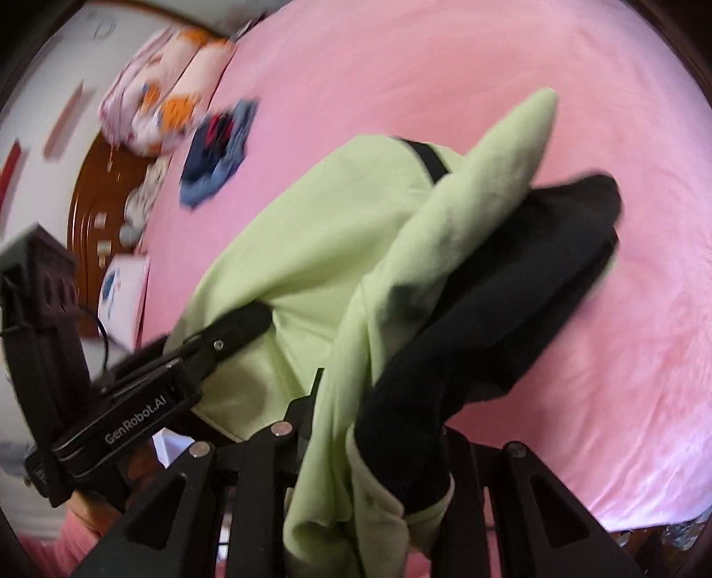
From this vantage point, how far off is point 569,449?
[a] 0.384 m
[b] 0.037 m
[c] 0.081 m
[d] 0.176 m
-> d
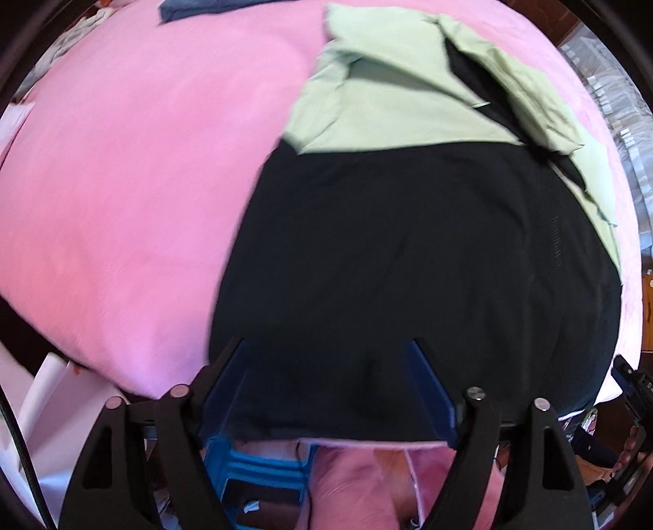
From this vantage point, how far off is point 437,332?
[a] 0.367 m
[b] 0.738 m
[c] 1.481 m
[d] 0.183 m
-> d
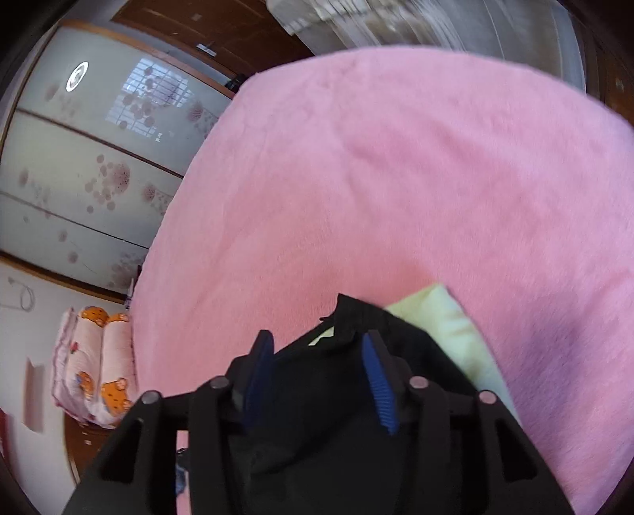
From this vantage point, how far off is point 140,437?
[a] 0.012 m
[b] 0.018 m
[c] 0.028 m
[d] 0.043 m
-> d
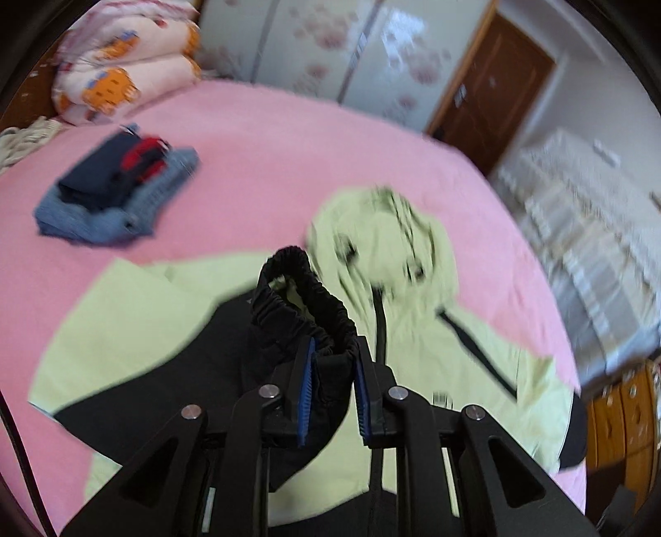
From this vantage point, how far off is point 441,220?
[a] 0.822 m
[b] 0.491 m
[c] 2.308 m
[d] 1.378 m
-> b
